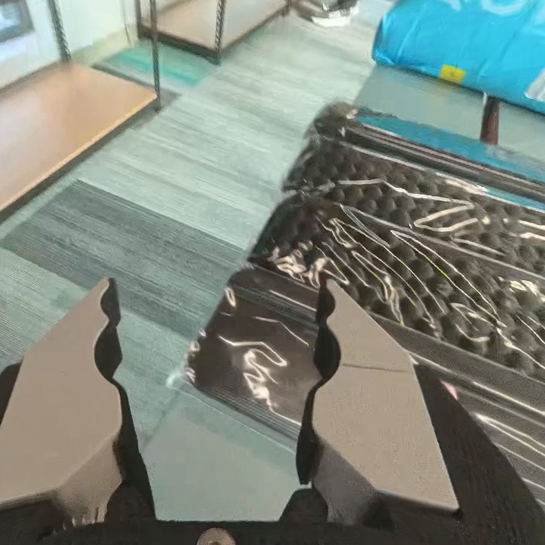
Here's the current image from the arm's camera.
Prompt: Which of these two is further from the camera: pixel x=400, y=174, pixel x=413, y=425?
Response: Pixel x=400, y=174 sits farther back.

Prompt: How much farther from the camera is pixel x=79, y=279 than pixel x=491, y=167? No need to be exact.
Response: Roughly 29 in farther from the camera.

Prompt: For the log: distance between pixel x=79, y=279 and pixel x=491, y=167? No need to be exact.
Response: That's roughly 46 in.

